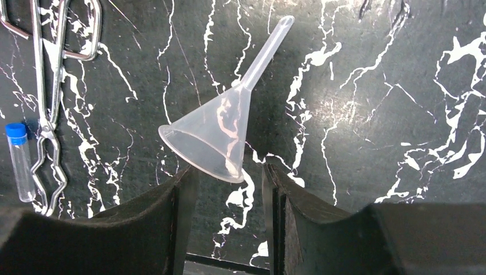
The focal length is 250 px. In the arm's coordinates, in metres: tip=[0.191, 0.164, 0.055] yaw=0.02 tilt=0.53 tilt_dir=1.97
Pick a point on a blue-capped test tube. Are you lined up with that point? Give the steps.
Blue-capped test tube: at (15, 130)
Spot straight below the gripper: (241, 144)
Offset right in the picture: about -0.195 m
Offset up in the picture: about 0.000 m
Picture right, in the arm's axes = (cos(yaw), sin(yaw)) = (cos(0.02), sin(0.02)) = (1.000, 0.020)
Picture up, in the arm's axes = (-sin(yaw), cos(yaw)) = (-0.020, 1.000)
Move = offset right * picture right + offset up * picture up = -0.195 * (1.000, 0.020) + 0.000 * (-0.020, 1.000) = (-0.195, -0.004) m
New position = tip + move = (0.191, 0.164) + (-0.195, -0.004) = (-0.004, 0.160) m
Length of the move = sqrt((-0.195)^2 + (-0.004)^2) = 0.195 m
Lined up (within 0.02 m)? 0.195 >= 0.02, so no
